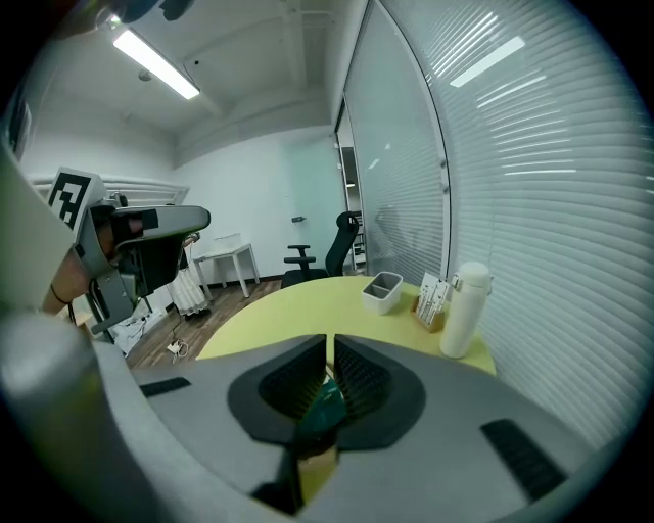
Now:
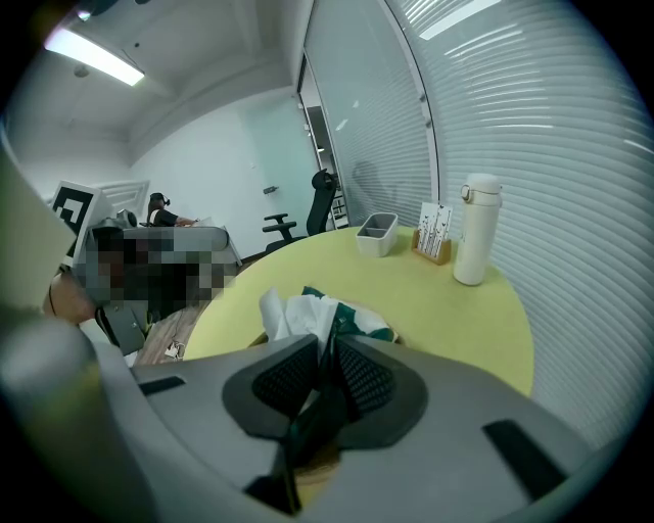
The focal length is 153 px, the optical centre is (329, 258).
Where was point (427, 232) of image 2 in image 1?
[425, 300]
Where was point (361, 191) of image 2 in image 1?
[381, 232]
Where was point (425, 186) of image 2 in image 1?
[437, 246]
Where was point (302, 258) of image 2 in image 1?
[312, 301]
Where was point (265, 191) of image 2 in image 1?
[293, 220]
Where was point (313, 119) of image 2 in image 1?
[346, 157]
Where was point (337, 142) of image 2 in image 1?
[365, 184]
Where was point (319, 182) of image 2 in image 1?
[343, 222]
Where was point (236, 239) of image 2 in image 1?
[258, 258]
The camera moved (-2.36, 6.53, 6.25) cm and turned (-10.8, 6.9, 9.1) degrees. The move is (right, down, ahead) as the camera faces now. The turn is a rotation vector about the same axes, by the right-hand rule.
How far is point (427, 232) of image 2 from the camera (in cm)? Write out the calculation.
In image 1: (425, 300)
Lens distortion: too large to triangulate
Depth by eye ≈ 34.3 cm
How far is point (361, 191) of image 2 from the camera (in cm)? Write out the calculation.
In image 1: (381, 232)
Lens distortion: small
Corrected for the turn = (381, 232) rotated by (10.8, -6.9, -9.1) degrees = (356, 196)
Disparity in x = 356 - 361 = -5 px, too small to triangulate
Depth by eye ≈ 105.2 cm
